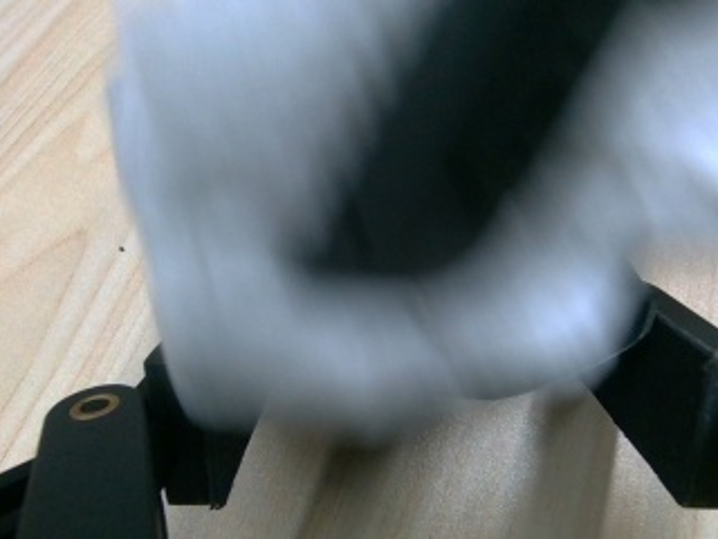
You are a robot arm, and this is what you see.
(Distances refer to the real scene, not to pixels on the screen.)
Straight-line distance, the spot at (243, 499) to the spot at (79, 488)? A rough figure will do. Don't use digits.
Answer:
Five centimetres
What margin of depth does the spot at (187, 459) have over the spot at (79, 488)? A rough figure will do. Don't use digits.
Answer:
Two centimetres
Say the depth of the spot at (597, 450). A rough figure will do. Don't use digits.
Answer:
Nine centimetres
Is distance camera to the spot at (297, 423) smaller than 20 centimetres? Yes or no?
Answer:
Yes
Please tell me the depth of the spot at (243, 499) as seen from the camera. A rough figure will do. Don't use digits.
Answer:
Ten centimetres
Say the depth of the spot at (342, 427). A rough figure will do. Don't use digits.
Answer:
Ten centimetres
